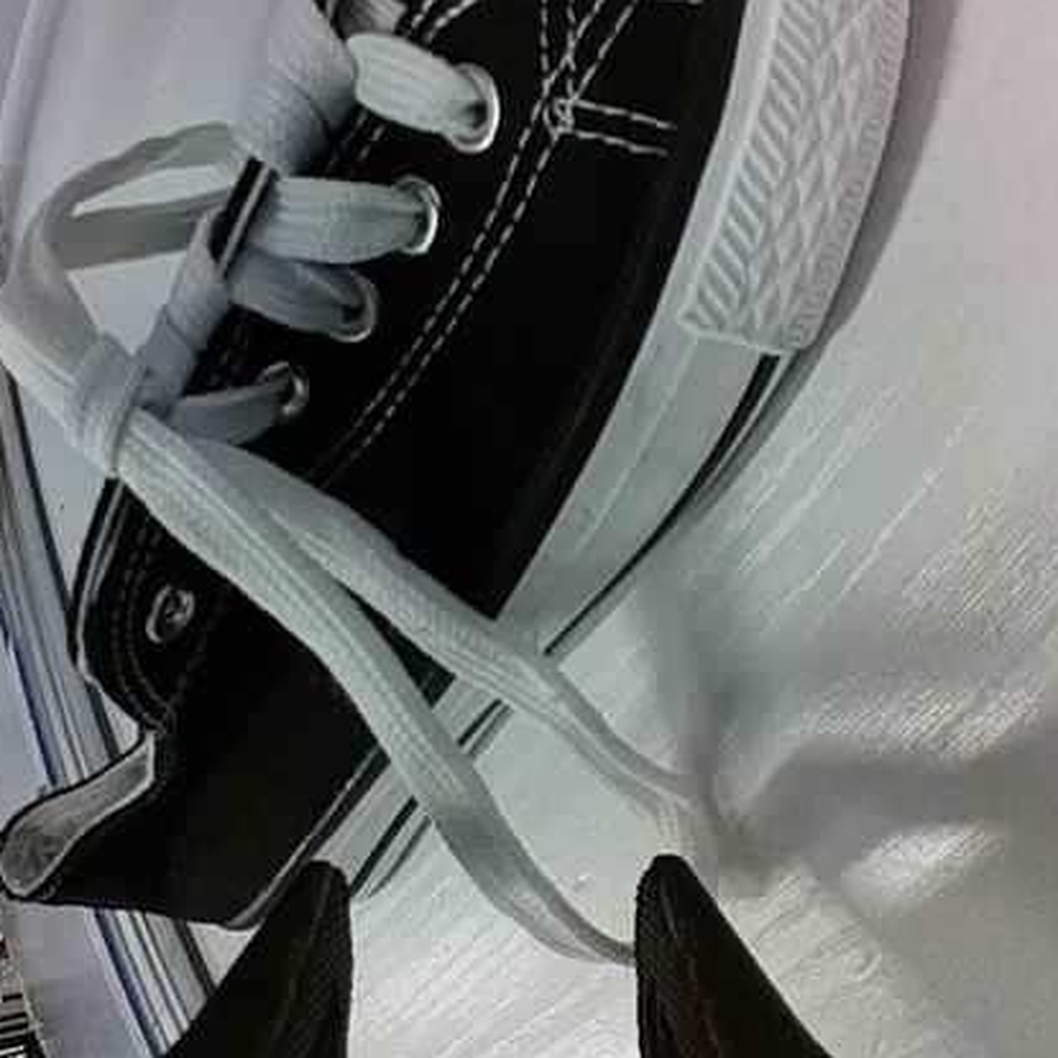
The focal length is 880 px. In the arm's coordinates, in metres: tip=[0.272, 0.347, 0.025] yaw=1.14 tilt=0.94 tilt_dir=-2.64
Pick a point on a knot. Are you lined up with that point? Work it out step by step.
Knot: at (100, 397)
Going straight down, the gripper lands at: (514, 887)
Error right in the image: about -0.029 m
Error up in the image: about 0.057 m
Image right, in the arm's axes = (cos(yaw), sin(yaw)) = (cos(1.14), sin(1.14)) = (0.418, 0.909)
Image up, in the arm's axes = (-sin(yaw), cos(yaw)) = (-0.909, 0.418)
Move = error right * image right + error up * image up = -0.029 * (0.418, 0.909) + 0.057 * (-0.909, 0.418) = (-0.064, -0.003) m
New position = tip + move = (0.272, 0.347) + (-0.064, -0.003) = (0.208, 0.344) m
Distance to move = sqrt((-0.064)^2 + (-0.003)^2) = 0.064 m
Lined up (within 0.02 m)? 0.064 >= 0.02, so no
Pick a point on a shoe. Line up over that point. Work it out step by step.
Shoe: at (517, 261)
Going straight down, the gripper lands at: (514, 887)
Error right in the image: about 0.005 m
Error up in the image: about 0.071 m
Image right, in the arm's axes = (cos(yaw), sin(yaw)) = (cos(1.14), sin(1.14)) = (0.418, 0.909)
Image up, in the arm's axes = (-sin(yaw), cos(yaw)) = (-0.909, 0.418)
Move = error right * image right + error up * image up = 0.005 * (0.418, 0.909) + 0.071 * (-0.909, 0.418) = (-0.062, 0.034) m
New position = tip + move = (0.272, 0.347) + (-0.062, 0.034) = (0.210, 0.381) m
Distance to move = sqrt((-0.062)^2 + 0.034^2) = 0.071 m
Lined up to begin with (within 0.02 m)? 0.071 >= 0.02, so no
